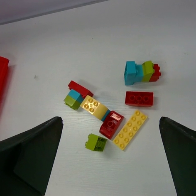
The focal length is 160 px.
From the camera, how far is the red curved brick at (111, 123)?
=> 375 mm
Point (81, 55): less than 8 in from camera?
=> no
